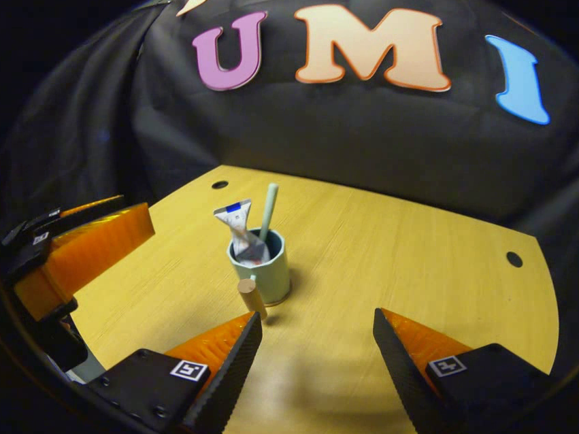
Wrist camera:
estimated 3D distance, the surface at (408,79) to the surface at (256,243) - 47.4 cm
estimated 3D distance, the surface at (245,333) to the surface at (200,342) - 2.8 cm
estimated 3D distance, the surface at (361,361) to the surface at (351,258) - 20.7 cm
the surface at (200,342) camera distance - 9.6 cm
